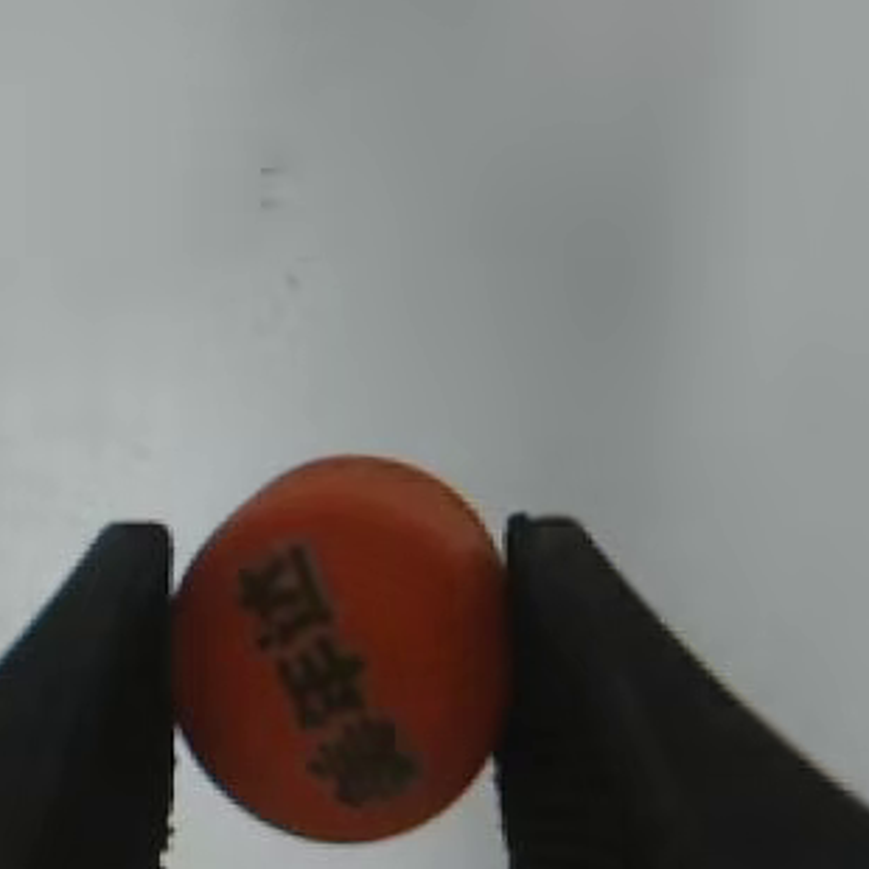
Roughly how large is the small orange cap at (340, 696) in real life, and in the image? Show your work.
Physical size ≈ 3.0 cm
Edge pixels: (340, 458), (340, 839)
Size in the image = 839 − 458 = 381 px
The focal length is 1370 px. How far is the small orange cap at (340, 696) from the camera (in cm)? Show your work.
Depth = focal length × physical size ÷ size in the image = 1370 × 3.0 ÷ 381 = 10.8 cm
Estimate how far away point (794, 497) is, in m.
0.339
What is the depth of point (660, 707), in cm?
8.6
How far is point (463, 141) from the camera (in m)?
0.327
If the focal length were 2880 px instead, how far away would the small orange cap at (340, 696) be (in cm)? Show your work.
Depth = focal length × physical size ÷ size in the image = 2880 × 3.0 ÷ 381 = 22.7 cm
